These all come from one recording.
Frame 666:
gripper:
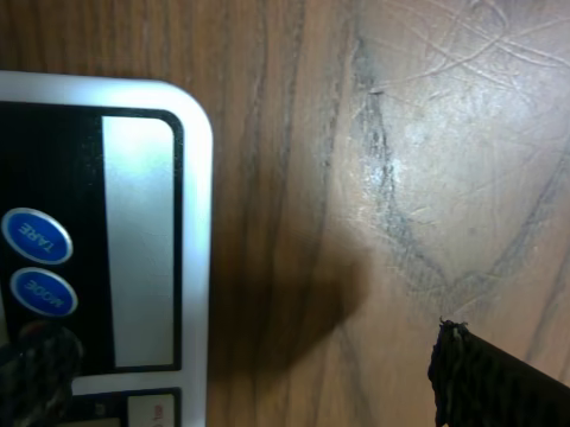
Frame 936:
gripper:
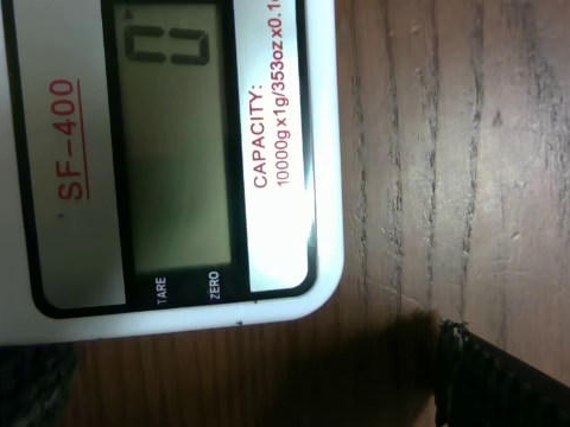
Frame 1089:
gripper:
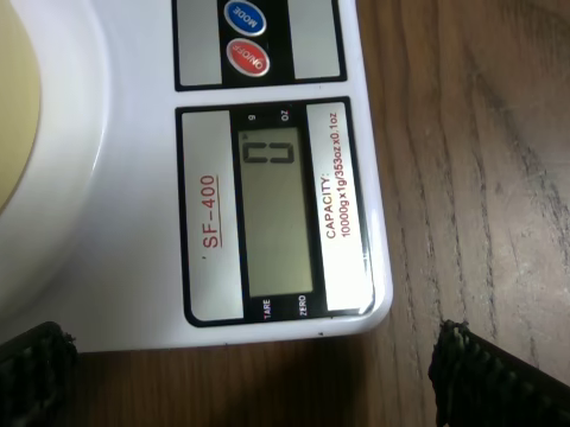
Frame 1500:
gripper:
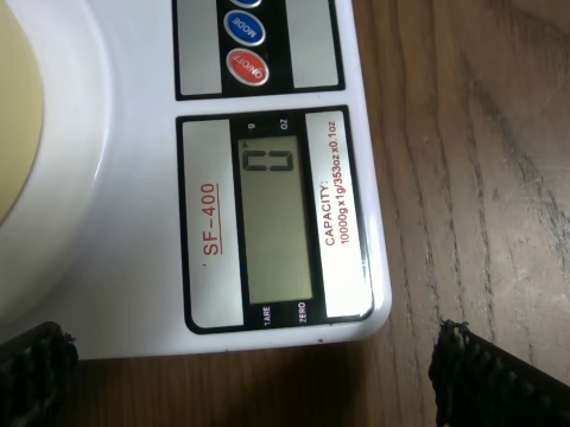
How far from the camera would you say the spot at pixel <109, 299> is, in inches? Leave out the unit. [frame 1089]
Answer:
4.4
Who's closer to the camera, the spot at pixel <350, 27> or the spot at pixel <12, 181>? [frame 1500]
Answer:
spot at pixel <12, 181>
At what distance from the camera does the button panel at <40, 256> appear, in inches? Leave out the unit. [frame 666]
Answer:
3.2
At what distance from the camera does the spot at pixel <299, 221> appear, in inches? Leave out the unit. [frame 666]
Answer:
4.4
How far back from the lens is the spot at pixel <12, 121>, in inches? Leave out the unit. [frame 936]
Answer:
2.7
